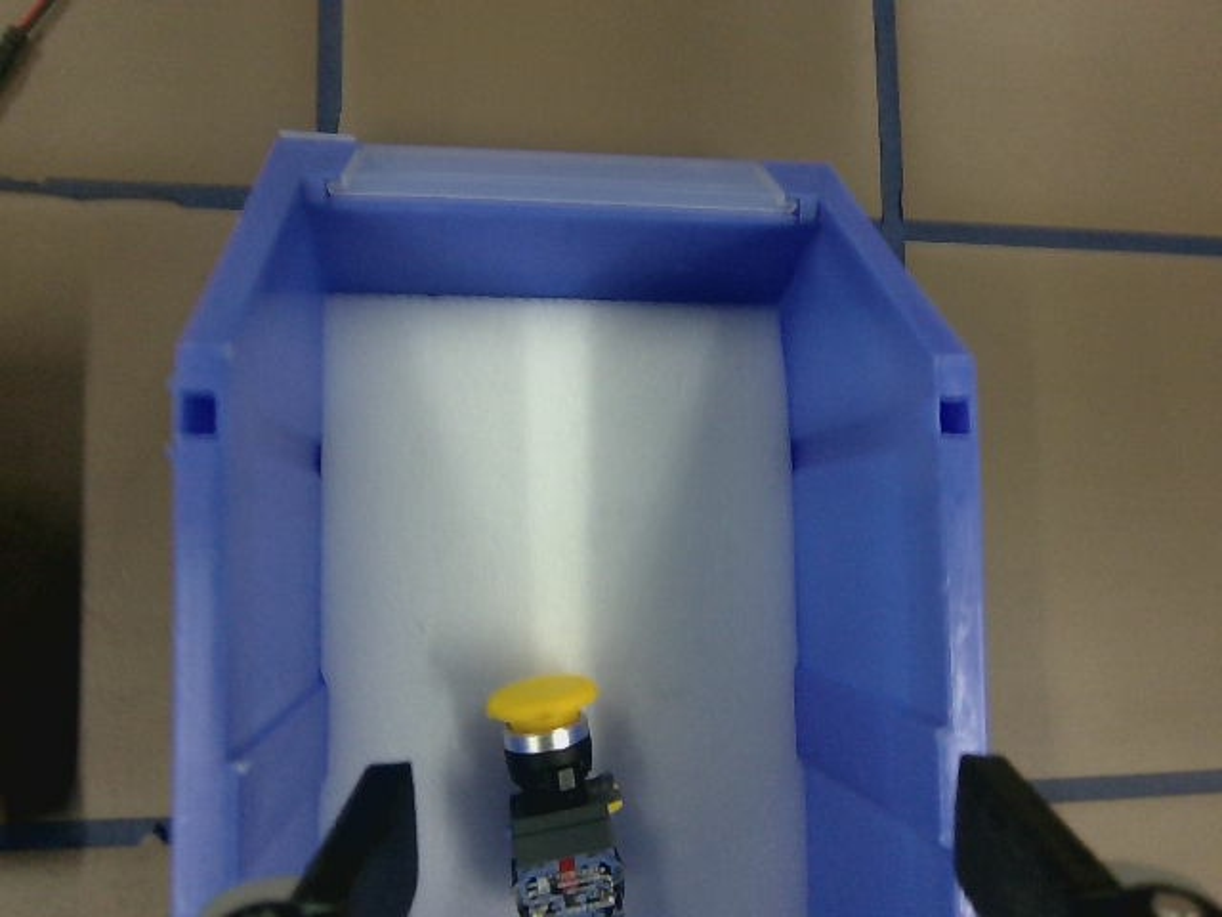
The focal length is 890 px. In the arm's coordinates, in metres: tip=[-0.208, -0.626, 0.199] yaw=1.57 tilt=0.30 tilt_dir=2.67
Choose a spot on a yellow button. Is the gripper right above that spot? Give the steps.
Yellow button: at (537, 705)
Where the gripper would land: (596, 698)
Gap right in the picture: about -0.019 m
Gap up in the picture: about -0.001 m
Picture right, in the arm's axes = (cos(yaw), sin(yaw)) = (cos(1.57), sin(1.57)) = (0.001, 1.000)
Picture up, in the arm's axes = (-sin(yaw), cos(yaw)) = (-1.000, 0.001)
Move = gap right * picture right + gap up * picture up = -0.019 * (0.001, 1.000) + (-0.001) * (-1.000, 0.001) = (0.001, -0.019) m
Target = tip + move = (-0.208, -0.626) + (0.001, -0.019) = (-0.207, -0.645) m
Length of the move = sqrt(0.001^2 + (-0.019)^2) = 0.019 m
Lined up (within 0.02 m)? 0.019 < 0.02, so yes
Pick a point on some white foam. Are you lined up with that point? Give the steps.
White foam: at (558, 476)
Where the gripper would land: (596, 698)
Gap right in the picture: about -0.010 m
Gap up in the picture: about 0.077 m
Picture right, in the arm's axes = (cos(yaw), sin(yaw)) = (cos(1.57), sin(1.57)) = (0.001, 1.000)
Picture up, in the arm's axes = (-sin(yaw), cos(yaw)) = (-1.000, 0.001)
Move = gap right * picture right + gap up * picture up = -0.010 * (0.001, 1.000) + 0.077 * (-1.000, 0.001) = (-0.077, -0.010) m
Target = tip + move = (-0.208, -0.626) + (-0.077, -0.010) = (-0.285, -0.636) m
Length of the move = sqrt((-0.077)^2 + (-0.010)^2) = 0.078 m
Lined up (within 0.02 m)? 0.078 >= 0.02, so no
